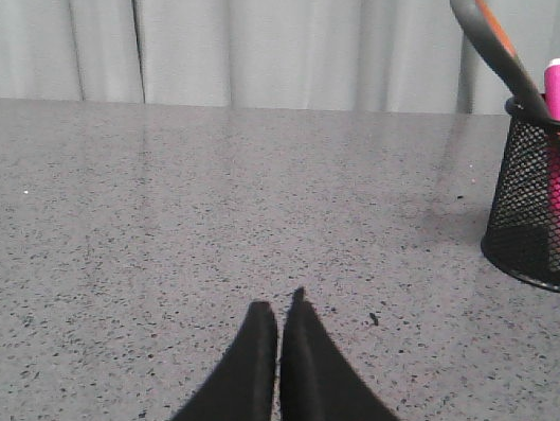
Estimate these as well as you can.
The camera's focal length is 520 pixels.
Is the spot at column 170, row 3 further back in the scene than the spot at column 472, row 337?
Yes

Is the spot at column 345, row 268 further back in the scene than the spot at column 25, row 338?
Yes

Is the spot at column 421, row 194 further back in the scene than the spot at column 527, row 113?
Yes

